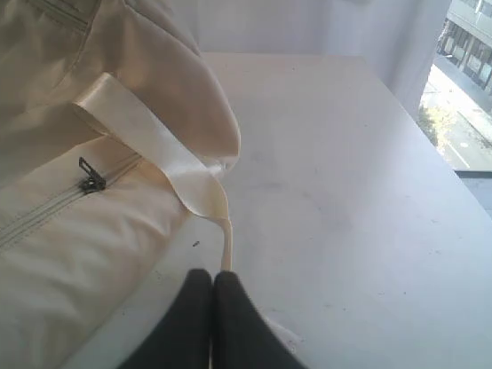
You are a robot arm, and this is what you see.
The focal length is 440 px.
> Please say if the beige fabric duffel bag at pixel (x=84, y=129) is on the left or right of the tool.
Left
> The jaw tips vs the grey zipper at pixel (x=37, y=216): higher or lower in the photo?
Lower
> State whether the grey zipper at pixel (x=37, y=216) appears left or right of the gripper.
Left
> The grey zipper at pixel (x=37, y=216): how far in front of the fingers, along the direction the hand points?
5.5 inches
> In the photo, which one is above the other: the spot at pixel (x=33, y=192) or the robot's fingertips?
The spot at pixel (x=33, y=192)
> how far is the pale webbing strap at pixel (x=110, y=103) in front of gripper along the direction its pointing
8.8 inches
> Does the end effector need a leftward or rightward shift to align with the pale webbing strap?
Left
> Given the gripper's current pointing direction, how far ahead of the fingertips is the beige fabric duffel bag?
9.0 inches
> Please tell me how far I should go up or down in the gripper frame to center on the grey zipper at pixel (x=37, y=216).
Down 1.5 inches
